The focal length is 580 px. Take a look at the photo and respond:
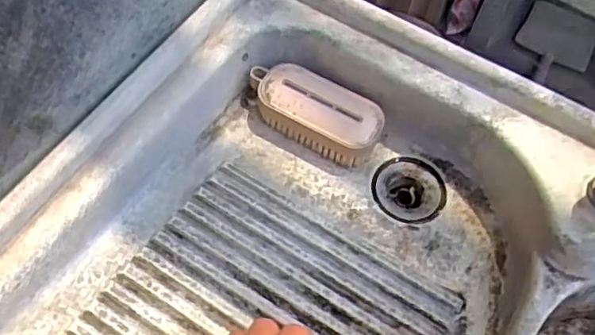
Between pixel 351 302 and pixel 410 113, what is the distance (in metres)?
0.187

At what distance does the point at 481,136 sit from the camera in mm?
512

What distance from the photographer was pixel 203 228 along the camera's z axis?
49.4 centimetres

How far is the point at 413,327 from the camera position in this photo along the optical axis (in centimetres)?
46.4

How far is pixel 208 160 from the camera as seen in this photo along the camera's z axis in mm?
539

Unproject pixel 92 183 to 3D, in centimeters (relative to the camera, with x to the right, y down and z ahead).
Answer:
(-16.0, 1.3, 45.2)

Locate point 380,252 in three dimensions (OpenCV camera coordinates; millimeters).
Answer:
(72, 74, 501)

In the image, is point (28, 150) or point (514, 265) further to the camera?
point (514, 265)

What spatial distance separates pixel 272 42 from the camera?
0.550 meters

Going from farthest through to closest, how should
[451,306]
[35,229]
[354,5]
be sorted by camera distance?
[354,5] → [451,306] → [35,229]

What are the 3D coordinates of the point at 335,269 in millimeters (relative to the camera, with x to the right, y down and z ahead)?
(32, 86, 487)

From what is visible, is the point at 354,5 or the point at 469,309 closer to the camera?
the point at 469,309

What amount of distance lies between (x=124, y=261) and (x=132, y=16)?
0.647ft

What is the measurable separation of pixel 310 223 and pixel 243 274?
0.077 meters

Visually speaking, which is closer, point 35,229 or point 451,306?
point 35,229

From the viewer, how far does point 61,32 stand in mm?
400

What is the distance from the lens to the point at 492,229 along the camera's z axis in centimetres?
52.8

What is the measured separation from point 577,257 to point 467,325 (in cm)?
10.2

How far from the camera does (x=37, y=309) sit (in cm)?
43.5

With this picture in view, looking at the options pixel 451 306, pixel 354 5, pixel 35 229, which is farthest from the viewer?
pixel 354 5

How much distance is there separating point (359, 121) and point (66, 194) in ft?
0.846

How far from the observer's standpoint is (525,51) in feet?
5.119

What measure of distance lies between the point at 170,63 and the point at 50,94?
11.1cm
